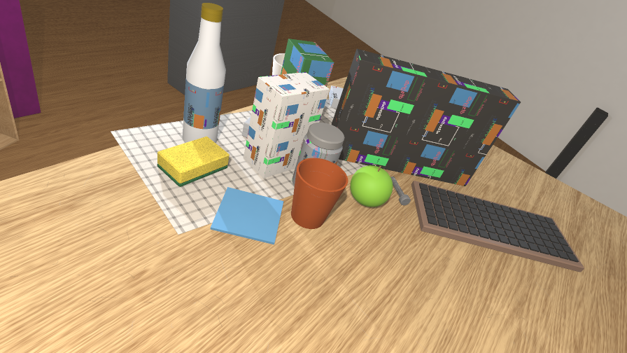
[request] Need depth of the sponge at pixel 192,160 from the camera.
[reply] around 57.9cm
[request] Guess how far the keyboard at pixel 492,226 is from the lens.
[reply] around 67.5cm
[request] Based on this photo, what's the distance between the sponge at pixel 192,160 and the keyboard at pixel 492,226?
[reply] around 53.1cm
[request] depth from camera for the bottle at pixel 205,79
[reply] around 58.0cm
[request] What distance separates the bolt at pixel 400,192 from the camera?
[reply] around 68.9cm
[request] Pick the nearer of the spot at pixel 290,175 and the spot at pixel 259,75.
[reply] the spot at pixel 290,175
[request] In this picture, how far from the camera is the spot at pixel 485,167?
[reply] around 88.8cm
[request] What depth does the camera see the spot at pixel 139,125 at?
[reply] around 188.6cm
